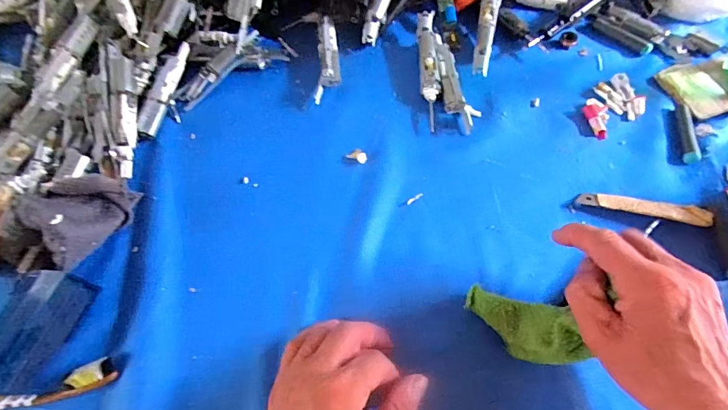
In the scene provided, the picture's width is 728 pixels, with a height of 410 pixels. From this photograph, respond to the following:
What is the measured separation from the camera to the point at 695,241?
351 millimetres

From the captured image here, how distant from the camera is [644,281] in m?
0.243

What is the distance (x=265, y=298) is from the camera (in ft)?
1.100

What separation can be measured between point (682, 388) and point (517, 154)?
0.230 meters

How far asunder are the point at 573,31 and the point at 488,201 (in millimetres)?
246

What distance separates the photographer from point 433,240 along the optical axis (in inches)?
13.98

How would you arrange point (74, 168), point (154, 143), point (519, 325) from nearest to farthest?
1. point (519, 325)
2. point (74, 168)
3. point (154, 143)

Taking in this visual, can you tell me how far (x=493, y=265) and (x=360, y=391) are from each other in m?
0.157

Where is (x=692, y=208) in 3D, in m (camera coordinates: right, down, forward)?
(0.282, 0.003, 0.358)

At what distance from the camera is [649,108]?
16.67 inches

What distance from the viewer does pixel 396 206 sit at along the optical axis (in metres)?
0.369

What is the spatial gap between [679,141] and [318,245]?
0.355m

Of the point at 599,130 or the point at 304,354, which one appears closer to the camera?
the point at 304,354

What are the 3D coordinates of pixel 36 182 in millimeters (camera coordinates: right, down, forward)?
(-281, -19, 365)

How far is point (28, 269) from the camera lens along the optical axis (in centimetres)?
33.3

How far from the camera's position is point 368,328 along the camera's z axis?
29.9 cm

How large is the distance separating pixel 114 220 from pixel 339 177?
0.191 metres

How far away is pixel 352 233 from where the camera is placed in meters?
0.358

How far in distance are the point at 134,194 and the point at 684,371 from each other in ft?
1.353

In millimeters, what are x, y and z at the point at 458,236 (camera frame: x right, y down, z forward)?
(81, 27, 357)

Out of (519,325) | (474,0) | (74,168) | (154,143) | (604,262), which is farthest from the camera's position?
(474,0)

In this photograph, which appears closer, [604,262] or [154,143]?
[604,262]

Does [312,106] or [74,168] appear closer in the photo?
[74,168]
